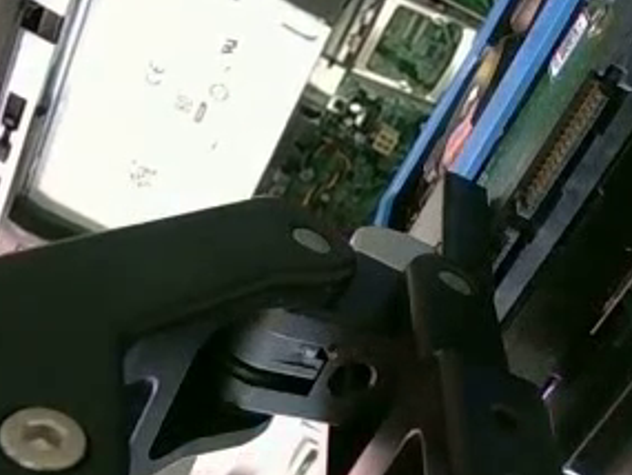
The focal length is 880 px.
Q: How much more distant than pixel (590, 220) is pixel (162, 85)?
[A] 9.3 centimetres
[B] 19.8 centimetres
[C] 4.4 centimetres
A: [B]
Q: Camera distance of pixel (304, 172)?
[A] 31.4 centimetres
[B] 48.8 centimetres
[C] 75.8 centimetres
[D] 20.2 centimetres
A: [B]
Q: Can you measure pixel (590, 220) to pixel (162, 85)?
[A] 22.6 centimetres
[B] 53.0 centimetres
[C] 34.6 centimetres
A: [A]
Q: Pixel (209, 85) — depth?
[A] 68.9 centimetres
[B] 32.8 centimetres
A: [B]
Q: Identify the one closer to the camera: pixel (94, 200) or pixel (546, 473).
[A] pixel (94, 200)
[B] pixel (546, 473)
A: [B]
Q: How far away from the viewer does pixel (395, 269) sit?
[A] 12.0 centimetres
[B] 20.9 centimetres
A: [A]
Q: I want to know how far pixel (94, 200) is from pixel (546, 473).
[A] 21.2 centimetres
[B] 29.8 centimetres
A: [B]
